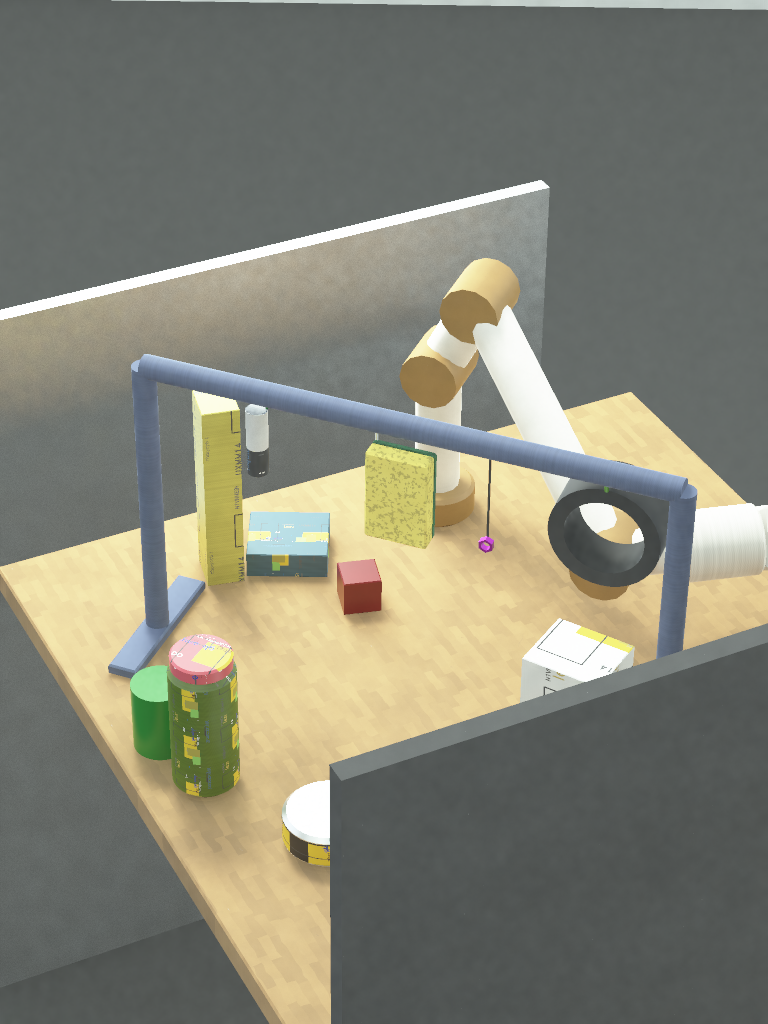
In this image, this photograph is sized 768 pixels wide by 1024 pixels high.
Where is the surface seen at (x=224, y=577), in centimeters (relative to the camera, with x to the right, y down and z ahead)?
(-16.4, 6.7, 271.3)

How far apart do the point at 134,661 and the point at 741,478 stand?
6.334 ft

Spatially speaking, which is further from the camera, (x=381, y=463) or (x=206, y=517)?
(x=206, y=517)

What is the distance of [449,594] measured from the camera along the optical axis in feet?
8.881

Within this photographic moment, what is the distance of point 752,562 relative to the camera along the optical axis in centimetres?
257.8

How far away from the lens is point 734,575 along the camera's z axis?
259.1 cm

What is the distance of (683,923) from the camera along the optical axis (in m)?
2.175

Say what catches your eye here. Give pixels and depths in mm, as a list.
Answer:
- cylinder [151, 713]: 2462 mm

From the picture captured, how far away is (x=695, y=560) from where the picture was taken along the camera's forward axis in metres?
2.567

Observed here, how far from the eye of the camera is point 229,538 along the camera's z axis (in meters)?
2.687

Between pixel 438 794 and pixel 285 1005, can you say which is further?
pixel 285 1005

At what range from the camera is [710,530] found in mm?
2569

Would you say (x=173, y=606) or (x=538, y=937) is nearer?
(x=538, y=937)

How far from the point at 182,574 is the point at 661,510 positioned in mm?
590

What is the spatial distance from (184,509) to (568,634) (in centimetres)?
88.8

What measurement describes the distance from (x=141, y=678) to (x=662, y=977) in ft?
1.921

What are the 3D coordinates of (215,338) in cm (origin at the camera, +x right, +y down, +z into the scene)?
(-19.1, -19.6, 299.1)

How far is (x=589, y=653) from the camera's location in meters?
2.296
